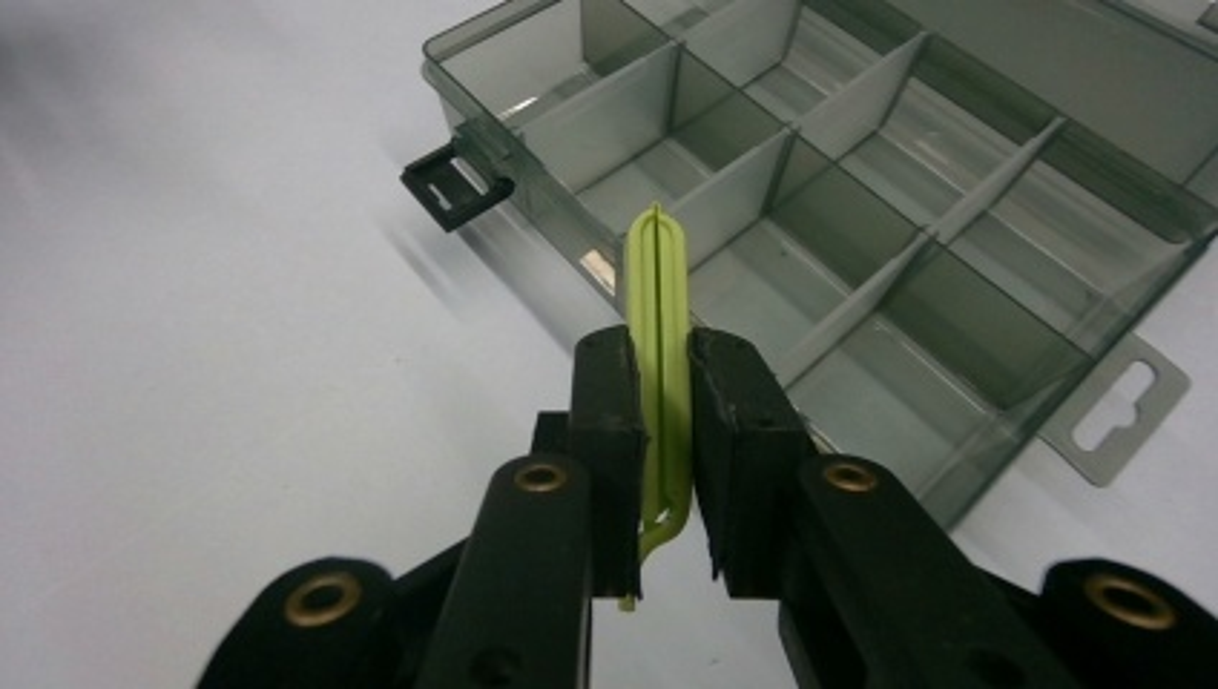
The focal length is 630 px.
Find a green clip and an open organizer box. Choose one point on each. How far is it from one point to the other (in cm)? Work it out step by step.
Green clip: pixel (659, 308), depth ≈ 8.9 cm
Open organizer box: pixel (863, 216), depth ≈ 17.5 cm
Gap in the image plane ≈ 7.1 cm
Depth gap = 17.5 - 8.9 = 8.6 cm
Distance = √(gap in the image plane² + depth gap²) = √(7.1² + 8.6²) = 11.2 cm
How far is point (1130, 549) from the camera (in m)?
0.17
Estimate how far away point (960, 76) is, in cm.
19.7
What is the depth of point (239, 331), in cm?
19.5
